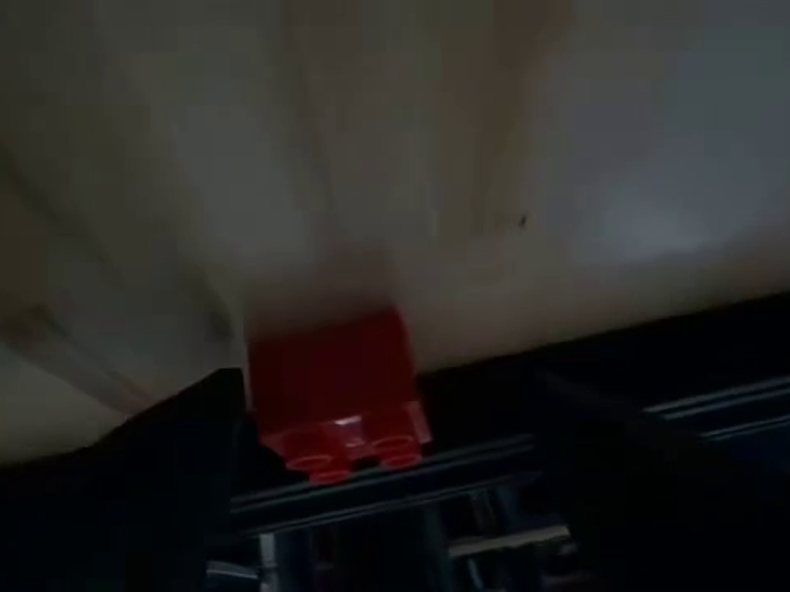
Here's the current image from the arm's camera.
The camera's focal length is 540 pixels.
Can you estimate how wide the red block at (333,377) actually is?
Roughly 3.0 centimetres

Estimate how far from the lens the red block at (333,377) is.
Roughly 10.3 centimetres

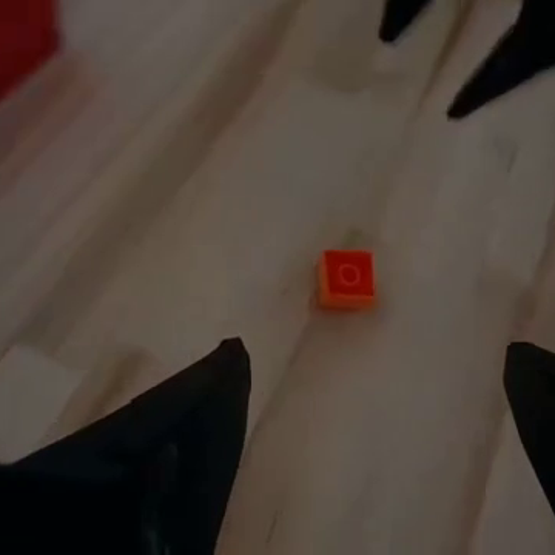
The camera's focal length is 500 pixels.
Can you estimate how wide the square orange plastic brick at (346,275) actually is?
Roughly 3.3 centimetres

Estimate how far from the lens the square orange plastic brick at (346,275) is.
Roughly 31.1 centimetres

